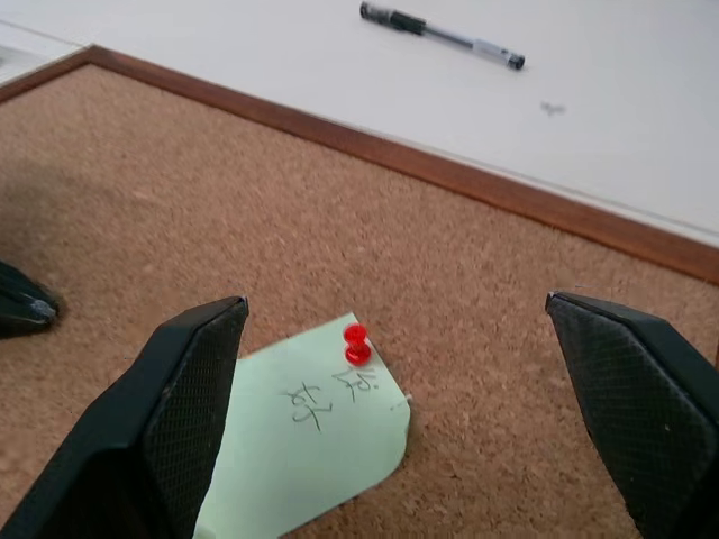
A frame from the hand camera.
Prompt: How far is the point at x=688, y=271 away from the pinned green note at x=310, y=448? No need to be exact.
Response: roughly 5in

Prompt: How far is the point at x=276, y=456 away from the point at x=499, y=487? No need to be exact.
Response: roughly 2in

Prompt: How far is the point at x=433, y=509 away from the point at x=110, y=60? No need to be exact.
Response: roughly 13in

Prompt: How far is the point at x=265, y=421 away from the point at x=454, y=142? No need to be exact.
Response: roughly 7in

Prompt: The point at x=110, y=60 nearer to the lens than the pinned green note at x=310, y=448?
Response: no

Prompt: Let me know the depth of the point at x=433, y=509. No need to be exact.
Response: roughly 4in

